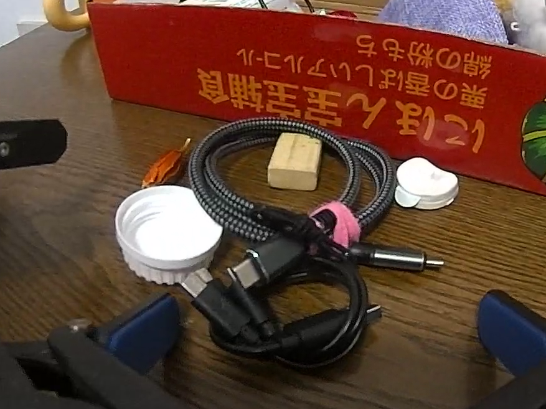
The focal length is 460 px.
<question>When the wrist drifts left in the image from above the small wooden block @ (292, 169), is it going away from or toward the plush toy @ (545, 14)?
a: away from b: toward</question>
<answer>a</answer>
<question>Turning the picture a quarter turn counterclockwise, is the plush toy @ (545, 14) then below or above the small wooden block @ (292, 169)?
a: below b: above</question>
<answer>b</answer>
